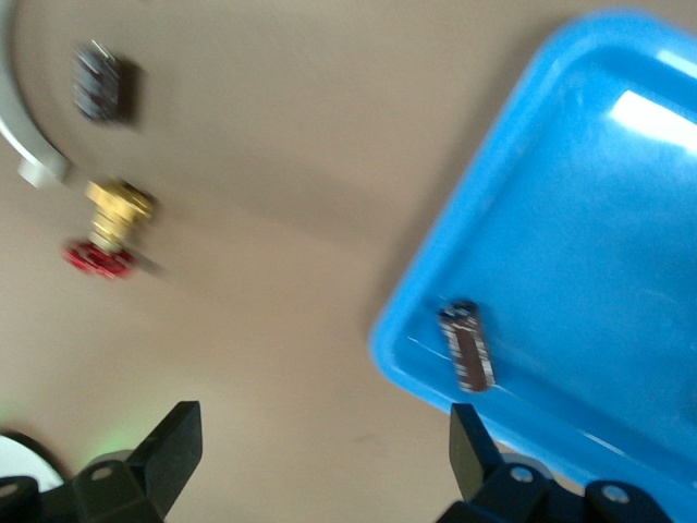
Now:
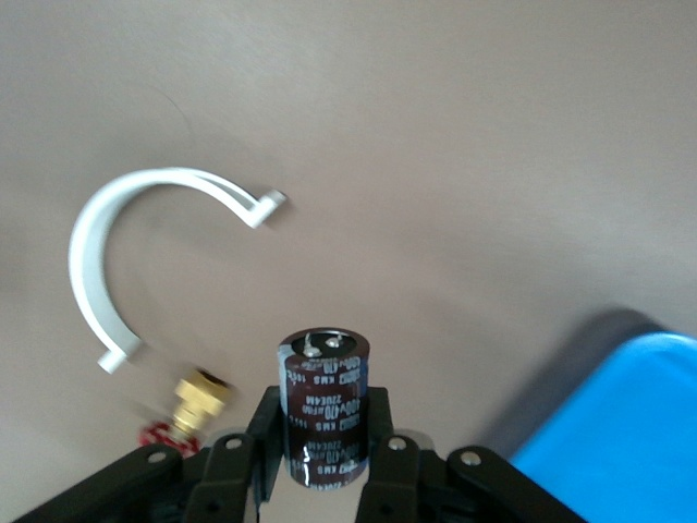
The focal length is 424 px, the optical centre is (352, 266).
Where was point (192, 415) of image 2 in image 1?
[110, 222]
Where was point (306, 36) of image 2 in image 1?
out of view
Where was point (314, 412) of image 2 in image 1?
moved
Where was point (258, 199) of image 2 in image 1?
out of view
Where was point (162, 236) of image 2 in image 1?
[50, 32]
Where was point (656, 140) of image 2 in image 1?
out of view
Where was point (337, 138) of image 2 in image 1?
out of view
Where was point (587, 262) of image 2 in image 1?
out of view
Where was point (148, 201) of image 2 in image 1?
out of view
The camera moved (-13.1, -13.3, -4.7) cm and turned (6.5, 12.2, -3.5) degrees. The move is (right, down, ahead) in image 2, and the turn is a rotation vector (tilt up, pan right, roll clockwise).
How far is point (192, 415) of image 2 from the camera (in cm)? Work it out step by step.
Same point in image 1: (110, 222)
Lens distortion: small
With the camera's turn undone = (110, 222) rotated by (-6.5, -12.2, 3.5) degrees = (-23, 247)
Parallax in x = -23 - 192 = -215 px
Pixels from centre = -23 - 352 = -375 px
Depth = (focal length × move right - pixels from centre × move ahead) / parallax = (424 × (-13.1) - (-375) × (-4.7)) / (-215) = (-5554.4 - 1762.5) / (-215) = -7316.9 / (-215) = 34.0 cm
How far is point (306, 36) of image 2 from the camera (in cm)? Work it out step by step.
Same point in image 1: out of view, so can't triangulate
Depth by eye ≈ 27.7 cm
